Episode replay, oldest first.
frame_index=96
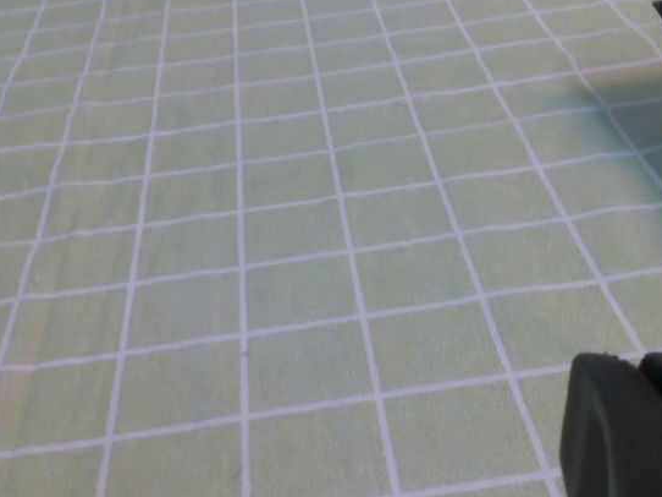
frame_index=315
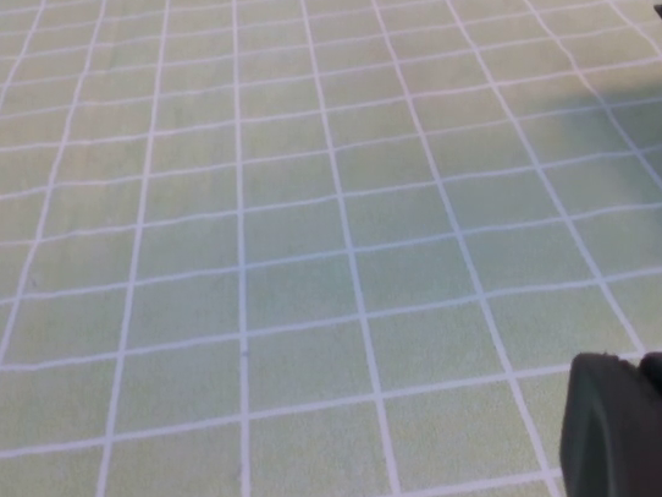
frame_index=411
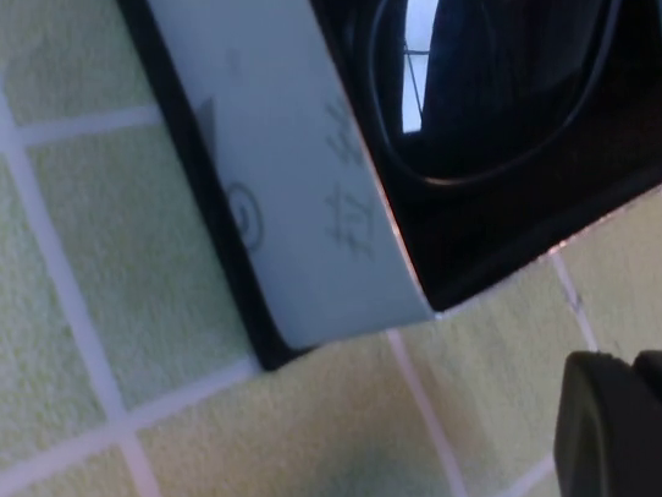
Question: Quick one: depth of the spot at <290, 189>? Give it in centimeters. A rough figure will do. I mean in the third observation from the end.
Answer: I'd estimate 36 cm.

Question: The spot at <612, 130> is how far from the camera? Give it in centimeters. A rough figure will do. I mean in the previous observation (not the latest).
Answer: About 37 cm from the camera.

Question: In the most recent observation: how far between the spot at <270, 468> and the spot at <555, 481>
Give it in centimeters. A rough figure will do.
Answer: approx 6 cm

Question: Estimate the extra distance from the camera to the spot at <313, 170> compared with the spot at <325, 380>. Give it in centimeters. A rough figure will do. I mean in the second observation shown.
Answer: Around 10 cm, I think.

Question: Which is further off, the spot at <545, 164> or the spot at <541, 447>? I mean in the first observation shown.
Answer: Farther: the spot at <545, 164>

